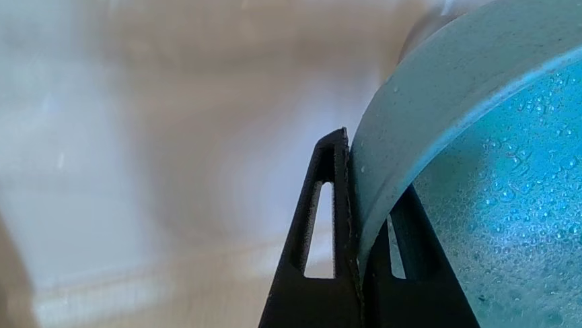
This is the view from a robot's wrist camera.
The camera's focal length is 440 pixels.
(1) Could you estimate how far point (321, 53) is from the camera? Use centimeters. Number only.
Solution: 44.1
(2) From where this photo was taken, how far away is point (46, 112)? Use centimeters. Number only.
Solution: 38.3
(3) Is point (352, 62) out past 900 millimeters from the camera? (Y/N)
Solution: N
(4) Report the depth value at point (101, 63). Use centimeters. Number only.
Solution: 37.9
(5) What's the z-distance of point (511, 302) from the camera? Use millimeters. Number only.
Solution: 177
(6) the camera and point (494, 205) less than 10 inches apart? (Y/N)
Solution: Y
